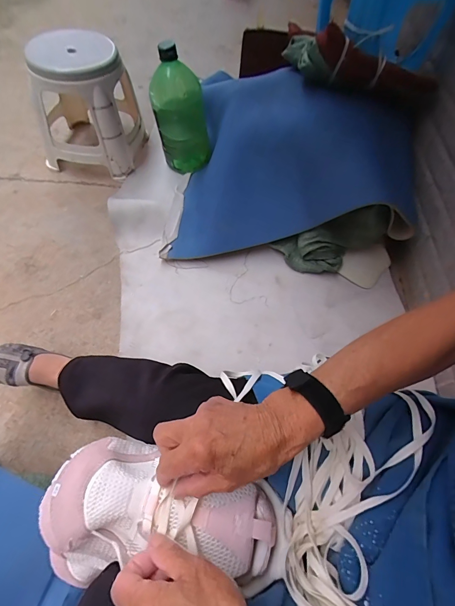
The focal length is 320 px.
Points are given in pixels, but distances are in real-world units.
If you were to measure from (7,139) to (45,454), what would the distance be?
1188 millimetres

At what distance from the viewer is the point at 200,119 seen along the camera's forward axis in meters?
1.056

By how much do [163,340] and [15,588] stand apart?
0.482 meters

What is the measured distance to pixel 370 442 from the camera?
1.083 ft

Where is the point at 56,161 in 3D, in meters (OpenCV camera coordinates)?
(-0.589, -0.486, 1.088)

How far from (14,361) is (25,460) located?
20.8 cm

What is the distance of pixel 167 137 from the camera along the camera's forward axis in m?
1.059

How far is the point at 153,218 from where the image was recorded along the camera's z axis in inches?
38.68

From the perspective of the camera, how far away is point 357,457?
1.062 ft

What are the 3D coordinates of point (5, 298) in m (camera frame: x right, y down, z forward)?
(-0.590, -0.012, 0.841)

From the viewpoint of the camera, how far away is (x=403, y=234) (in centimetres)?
83.8

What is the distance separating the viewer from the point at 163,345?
779 millimetres

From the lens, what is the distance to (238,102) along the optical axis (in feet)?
3.711

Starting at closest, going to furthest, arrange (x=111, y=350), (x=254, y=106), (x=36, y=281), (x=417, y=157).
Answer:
(x=111, y=350), (x=36, y=281), (x=417, y=157), (x=254, y=106)

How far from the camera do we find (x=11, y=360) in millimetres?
630

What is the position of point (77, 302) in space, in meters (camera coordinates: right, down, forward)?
(-0.403, -0.002, 0.849)

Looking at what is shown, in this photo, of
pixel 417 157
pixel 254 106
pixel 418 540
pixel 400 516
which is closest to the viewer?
pixel 418 540

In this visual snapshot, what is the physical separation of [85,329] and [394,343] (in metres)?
0.735

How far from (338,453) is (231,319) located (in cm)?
53.0

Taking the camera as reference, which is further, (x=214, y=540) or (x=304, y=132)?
(x=304, y=132)

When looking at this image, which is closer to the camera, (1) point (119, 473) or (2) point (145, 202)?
(1) point (119, 473)

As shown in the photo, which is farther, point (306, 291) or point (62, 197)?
point (62, 197)

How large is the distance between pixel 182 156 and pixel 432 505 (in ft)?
3.765
